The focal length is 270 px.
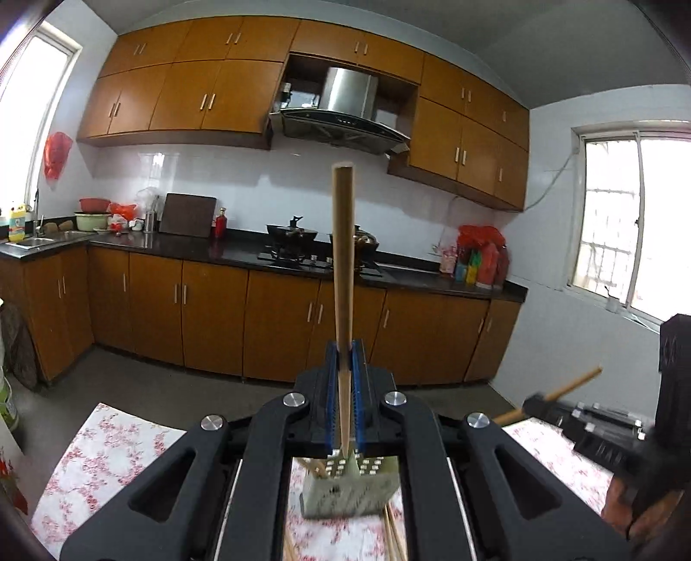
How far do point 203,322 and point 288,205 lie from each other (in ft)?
3.227

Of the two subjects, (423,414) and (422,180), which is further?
(422,180)

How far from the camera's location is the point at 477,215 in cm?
211.0

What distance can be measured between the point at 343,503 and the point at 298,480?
0.110m

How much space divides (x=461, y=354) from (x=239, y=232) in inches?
70.49

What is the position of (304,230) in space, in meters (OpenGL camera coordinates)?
(-0.229, 0.284, -1.491)

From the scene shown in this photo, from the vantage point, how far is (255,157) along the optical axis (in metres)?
1.678

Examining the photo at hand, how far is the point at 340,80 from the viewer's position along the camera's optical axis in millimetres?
1366

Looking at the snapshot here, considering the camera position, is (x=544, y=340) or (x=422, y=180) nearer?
(x=544, y=340)

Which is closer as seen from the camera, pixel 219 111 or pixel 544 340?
pixel 219 111

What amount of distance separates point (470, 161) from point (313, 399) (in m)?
1.983

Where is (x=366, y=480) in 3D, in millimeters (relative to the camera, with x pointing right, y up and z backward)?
(26, -240, -253)

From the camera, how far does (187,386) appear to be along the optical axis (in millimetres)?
1270

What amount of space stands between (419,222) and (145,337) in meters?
2.118

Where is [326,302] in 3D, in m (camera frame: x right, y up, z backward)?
(-0.097, -0.119, -1.427)

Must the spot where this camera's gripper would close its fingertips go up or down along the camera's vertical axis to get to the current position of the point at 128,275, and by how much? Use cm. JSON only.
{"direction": "up", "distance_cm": 6.1}

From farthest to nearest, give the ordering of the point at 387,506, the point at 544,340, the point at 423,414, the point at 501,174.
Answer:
the point at 501,174
the point at 544,340
the point at 387,506
the point at 423,414

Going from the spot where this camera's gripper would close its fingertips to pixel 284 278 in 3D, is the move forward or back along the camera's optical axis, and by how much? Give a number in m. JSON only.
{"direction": "forward", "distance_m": 1.220}

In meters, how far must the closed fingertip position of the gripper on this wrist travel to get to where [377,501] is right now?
0.328

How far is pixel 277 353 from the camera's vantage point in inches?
57.06

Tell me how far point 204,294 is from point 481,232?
2046 millimetres

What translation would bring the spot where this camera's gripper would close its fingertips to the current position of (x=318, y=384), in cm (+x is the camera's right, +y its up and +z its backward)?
(-0.9, -0.2, 4.1)

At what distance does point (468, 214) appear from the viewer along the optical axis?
2.091 metres

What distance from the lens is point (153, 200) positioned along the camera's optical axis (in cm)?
151.7

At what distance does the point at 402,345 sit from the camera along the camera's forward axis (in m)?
1.589

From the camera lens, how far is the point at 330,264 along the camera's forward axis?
1.539m

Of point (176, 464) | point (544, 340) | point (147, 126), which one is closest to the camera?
point (176, 464)
